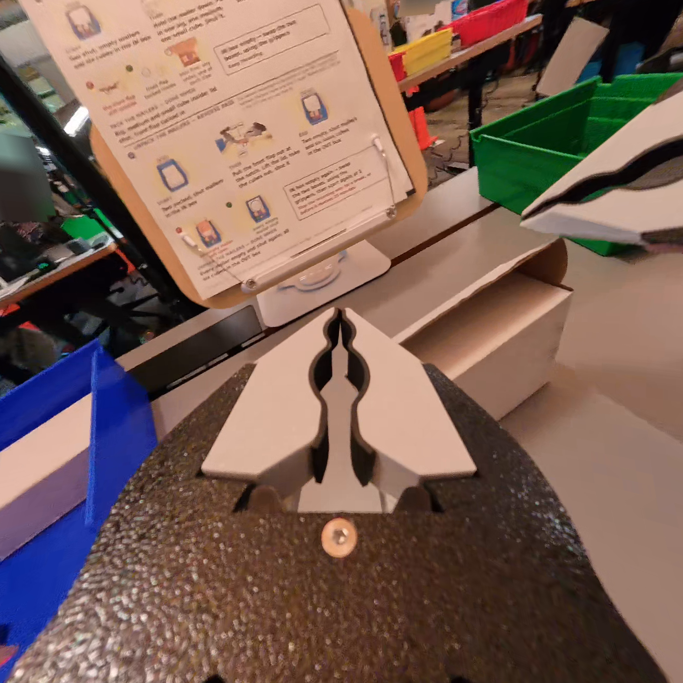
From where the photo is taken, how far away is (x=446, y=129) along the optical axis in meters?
3.229

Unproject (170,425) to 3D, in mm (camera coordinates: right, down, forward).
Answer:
(-222, 109, 373)

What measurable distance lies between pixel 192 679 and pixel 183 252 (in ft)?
1.202

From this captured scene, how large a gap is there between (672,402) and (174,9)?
1.882 feet

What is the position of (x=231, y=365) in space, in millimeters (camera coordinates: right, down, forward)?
(-161, 34, 418)

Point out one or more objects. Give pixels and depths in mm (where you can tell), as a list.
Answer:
- blue bin [111, 425]: 283 mm
- white stand [324, 286]: 476 mm
- green bin [554, 148]
- white mailer box [480, 343]: 180 mm

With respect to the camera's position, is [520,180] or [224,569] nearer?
[224,569]

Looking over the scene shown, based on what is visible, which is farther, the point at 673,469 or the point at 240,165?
the point at 240,165

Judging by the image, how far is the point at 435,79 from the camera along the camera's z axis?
1.563 meters

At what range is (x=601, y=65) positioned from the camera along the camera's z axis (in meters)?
2.240

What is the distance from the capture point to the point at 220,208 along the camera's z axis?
32.8 centimetres

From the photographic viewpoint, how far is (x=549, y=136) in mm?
484

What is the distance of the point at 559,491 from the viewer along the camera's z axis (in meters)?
0.203

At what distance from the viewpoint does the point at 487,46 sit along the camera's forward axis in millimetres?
1443

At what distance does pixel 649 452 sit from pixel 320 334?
25.4cm

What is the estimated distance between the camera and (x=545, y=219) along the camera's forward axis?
164 mm

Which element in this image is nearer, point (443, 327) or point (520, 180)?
point (443, 327)

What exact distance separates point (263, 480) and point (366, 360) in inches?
1.97
